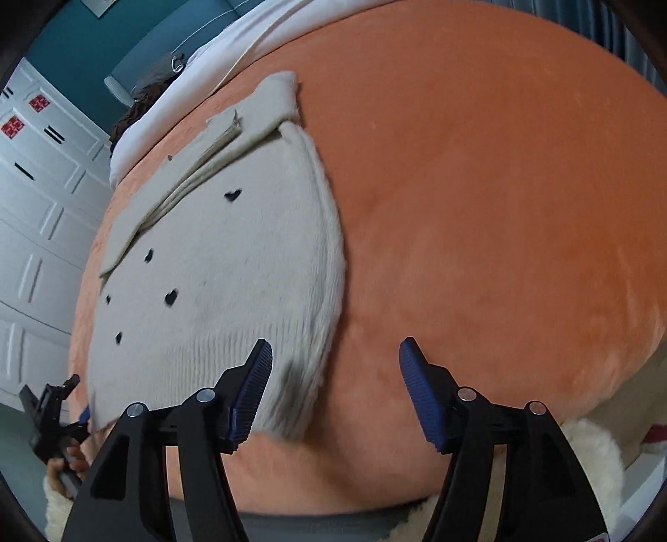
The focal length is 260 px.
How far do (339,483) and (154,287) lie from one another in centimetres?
27.1

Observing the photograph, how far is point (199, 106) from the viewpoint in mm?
674

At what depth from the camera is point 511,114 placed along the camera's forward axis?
0.517 feet

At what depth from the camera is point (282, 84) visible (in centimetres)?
33.1

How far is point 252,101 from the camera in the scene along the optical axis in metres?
0.34

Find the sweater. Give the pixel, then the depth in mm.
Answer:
(221, 284), 192 mm

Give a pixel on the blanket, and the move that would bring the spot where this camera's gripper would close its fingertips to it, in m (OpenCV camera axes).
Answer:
(500, 209), offset (0.103, -0.081, 0.006)

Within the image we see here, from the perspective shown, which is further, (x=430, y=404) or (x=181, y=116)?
(x=181, y=116)

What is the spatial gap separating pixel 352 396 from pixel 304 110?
1.098 ft

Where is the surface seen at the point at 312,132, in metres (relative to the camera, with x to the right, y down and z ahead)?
(-0.025, -0.164, 0.254)

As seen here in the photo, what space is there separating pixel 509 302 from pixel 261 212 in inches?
7.50

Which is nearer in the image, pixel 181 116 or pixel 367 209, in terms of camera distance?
pixel 367 209

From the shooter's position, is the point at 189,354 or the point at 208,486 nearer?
the point at 208,486

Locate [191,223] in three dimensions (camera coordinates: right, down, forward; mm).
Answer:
(-164, -65, 258)

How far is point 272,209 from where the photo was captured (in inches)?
7.86

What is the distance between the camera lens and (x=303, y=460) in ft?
0.42

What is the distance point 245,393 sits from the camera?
82mm

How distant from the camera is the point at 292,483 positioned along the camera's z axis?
0.404 ft

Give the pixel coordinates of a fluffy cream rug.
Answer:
[584, 450]
